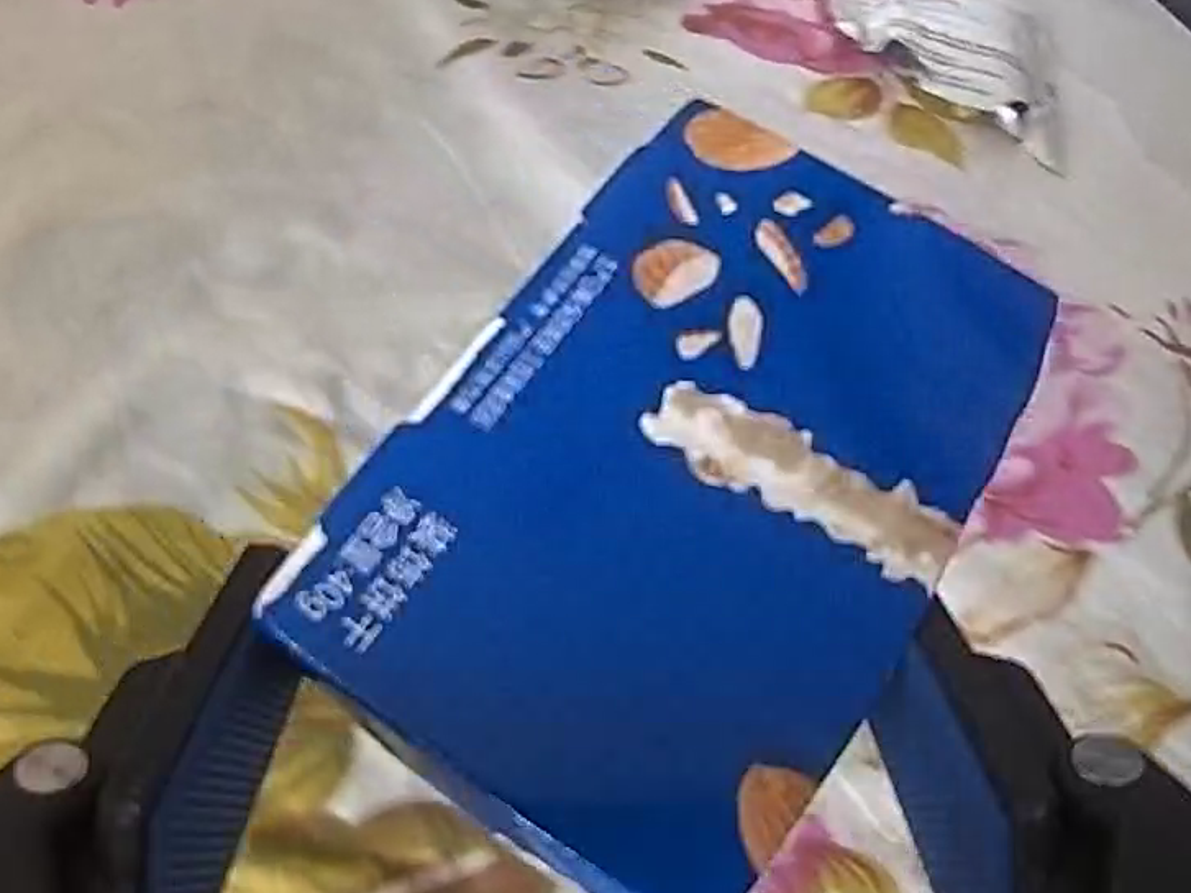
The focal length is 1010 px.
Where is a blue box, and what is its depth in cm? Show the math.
Pixel: (681, 494)
Edges: (469, 352), (905, 653)
Apparent size = √((905 − 469)² + (653 − 352)²) = 530 px
Actual size ≈ 5.7 cm
Distance = focal length × actual size ÷ apparent size = 1010 × 5.7 ÷ 530 = 10.9 cm
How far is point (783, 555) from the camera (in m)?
0.10
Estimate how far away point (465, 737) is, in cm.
8.8
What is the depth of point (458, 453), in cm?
10.4
